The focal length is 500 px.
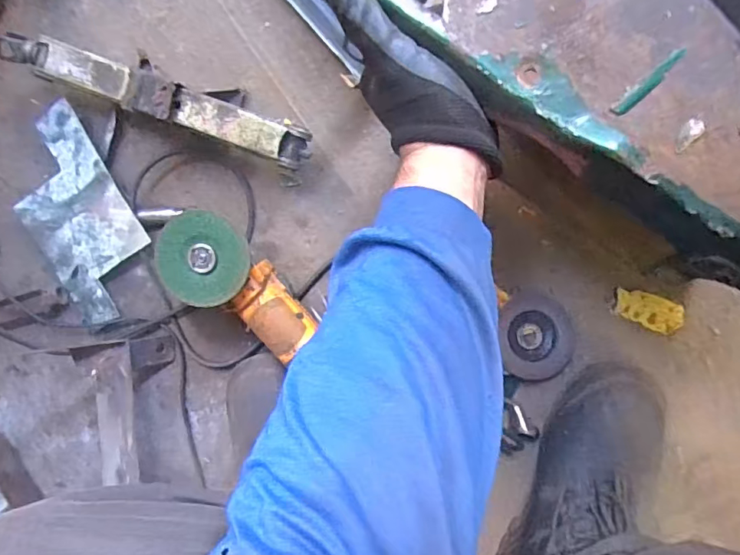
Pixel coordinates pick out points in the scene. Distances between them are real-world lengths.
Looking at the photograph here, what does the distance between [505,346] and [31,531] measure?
478 mm

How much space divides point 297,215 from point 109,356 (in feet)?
0.904

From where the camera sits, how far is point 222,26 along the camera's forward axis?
1.848 feet

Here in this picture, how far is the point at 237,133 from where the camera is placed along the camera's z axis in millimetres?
511

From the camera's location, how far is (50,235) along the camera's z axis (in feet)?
1.916

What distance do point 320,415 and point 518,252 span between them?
41.5 centimetres

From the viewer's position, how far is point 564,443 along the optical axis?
21.71 inches

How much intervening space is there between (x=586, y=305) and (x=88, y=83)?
59.3cm

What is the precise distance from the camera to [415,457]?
0.222m

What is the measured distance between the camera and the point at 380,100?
13.95 inches

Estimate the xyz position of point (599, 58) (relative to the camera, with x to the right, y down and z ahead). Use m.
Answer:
(0.138, -0.133, 0.321)

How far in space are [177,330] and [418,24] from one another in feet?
1.469

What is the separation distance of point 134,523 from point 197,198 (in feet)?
1.384

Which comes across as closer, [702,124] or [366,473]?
[366,473]

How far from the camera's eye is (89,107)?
564mm

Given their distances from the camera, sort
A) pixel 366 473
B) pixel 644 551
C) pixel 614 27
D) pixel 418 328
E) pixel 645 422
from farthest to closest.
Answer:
pixel 645 422, pixel 644 551, pixel 614 27, pixel 418 328, pixel 366 473

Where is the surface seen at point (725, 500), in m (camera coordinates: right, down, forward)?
(0.398, 0.252, 0.612)

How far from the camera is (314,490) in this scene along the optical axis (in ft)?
0.675

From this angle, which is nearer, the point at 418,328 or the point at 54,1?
the point at 418,328

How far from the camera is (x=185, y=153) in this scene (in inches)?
23.19

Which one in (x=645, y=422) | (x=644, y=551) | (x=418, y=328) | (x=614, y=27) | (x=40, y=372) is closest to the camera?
(x=418, y=328)

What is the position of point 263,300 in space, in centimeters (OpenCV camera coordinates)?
(-11.5, 2.4, 53.3)
